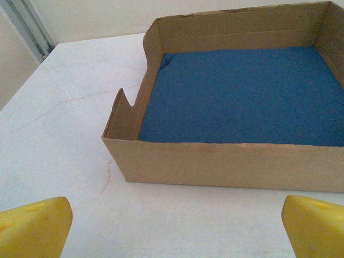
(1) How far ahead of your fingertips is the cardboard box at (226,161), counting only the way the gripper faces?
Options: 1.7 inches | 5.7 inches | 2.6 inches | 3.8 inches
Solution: 1.7 inches
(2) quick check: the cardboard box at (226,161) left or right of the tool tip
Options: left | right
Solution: right
